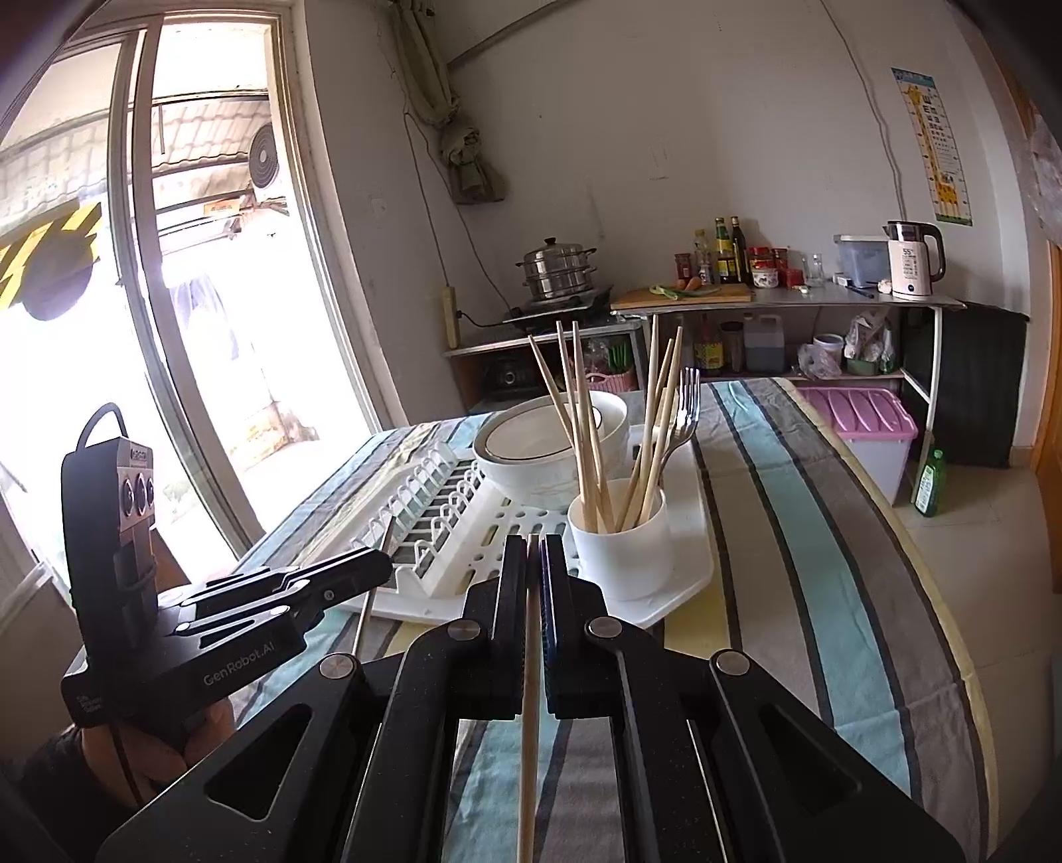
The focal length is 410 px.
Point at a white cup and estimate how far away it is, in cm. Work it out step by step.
Position in the image: (628, 564)
Opposite edges: (577, 551), (671, 540)
Size in pixels = √((671 − 577)² + (551 − 540)²) = 95 px
Real size ≈ 6.3 cm
Distance = focal length × real size / size in pixels = 410 × 6.3 / 95 = 27.2 cm
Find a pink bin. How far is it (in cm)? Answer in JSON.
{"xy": [868, 417], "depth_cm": 98.8}
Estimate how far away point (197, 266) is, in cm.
194.4
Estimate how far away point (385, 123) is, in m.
1.108
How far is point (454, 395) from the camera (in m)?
1.557
